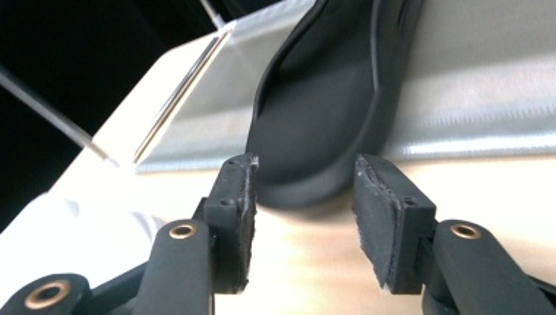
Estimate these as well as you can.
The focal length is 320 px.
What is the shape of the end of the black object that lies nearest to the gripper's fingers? The end of the black object is rounded.
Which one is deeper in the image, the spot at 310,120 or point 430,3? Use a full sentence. Between point 430,3 and the spot at 310,120, the one lying at greater depth is point 430,3.
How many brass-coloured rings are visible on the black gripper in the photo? Three rings.
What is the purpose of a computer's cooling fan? A cooling fan moves air through the computer to carry heat away from its components.
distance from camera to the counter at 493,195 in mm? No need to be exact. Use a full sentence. The estimated depth of the counter at 493,195 from the camera is 139 mm.
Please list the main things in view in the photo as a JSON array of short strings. ["black gripper fingers", "black object with raised edges", "silver-grey sheet-like item", "pale surface", "white object", "thin rod"]
